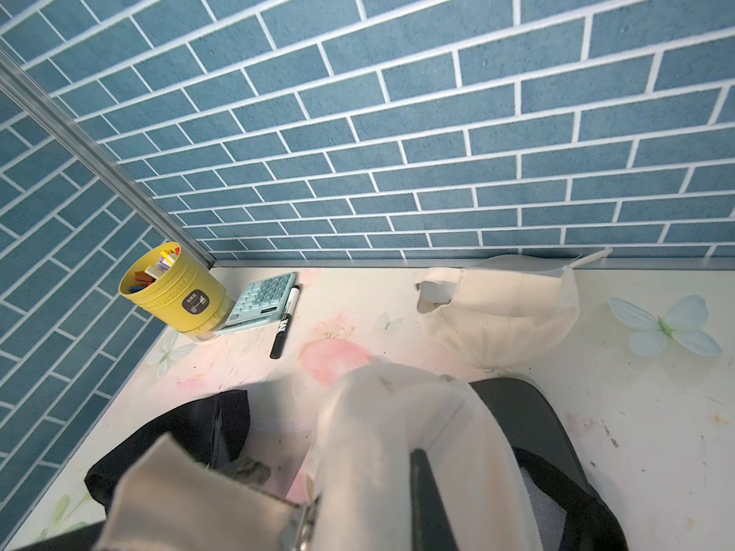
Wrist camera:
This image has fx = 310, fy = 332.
dist the surface at <723, 288> to the surface at <344, 127> = 54.6 centimetres.
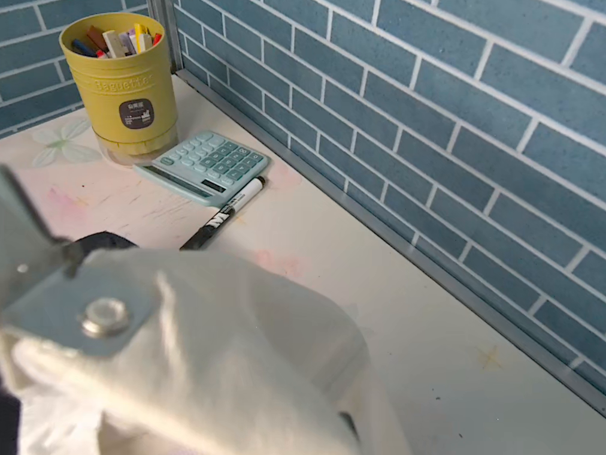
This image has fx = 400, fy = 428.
dist the surface at <605, 39> to the surface at <471, 383> = 32.1 centimetres.
